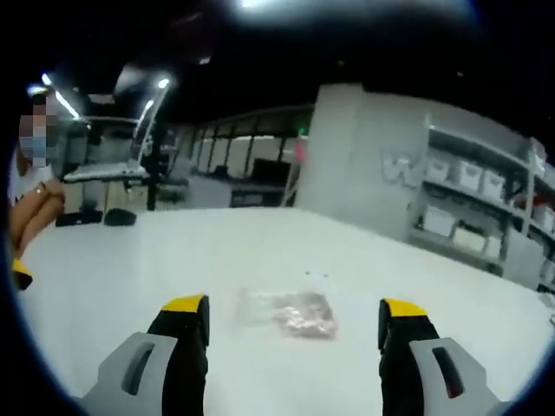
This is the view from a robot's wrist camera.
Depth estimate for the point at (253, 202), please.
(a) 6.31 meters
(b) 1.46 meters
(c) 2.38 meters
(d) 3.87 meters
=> c
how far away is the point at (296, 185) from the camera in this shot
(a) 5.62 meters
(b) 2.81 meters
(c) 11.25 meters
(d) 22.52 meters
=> b
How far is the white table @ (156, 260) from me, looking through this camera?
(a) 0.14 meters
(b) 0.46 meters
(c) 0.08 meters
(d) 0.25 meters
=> d
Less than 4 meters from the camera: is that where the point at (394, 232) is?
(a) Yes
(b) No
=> a
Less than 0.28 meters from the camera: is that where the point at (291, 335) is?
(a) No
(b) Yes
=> b
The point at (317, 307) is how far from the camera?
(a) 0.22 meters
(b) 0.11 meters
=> a
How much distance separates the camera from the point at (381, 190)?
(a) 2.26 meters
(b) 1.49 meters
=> a
